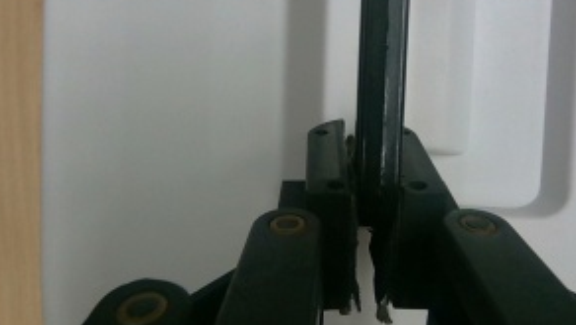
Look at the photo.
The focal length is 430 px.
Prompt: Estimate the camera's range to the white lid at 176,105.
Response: About 16 cm.

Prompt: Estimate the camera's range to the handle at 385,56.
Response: About 8 cm.

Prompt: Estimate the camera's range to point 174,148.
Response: About 17 cm.

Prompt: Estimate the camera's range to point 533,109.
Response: About 15 cm.

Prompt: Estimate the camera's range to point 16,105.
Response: About 30 cm.

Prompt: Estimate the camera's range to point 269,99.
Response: About 16 cm.

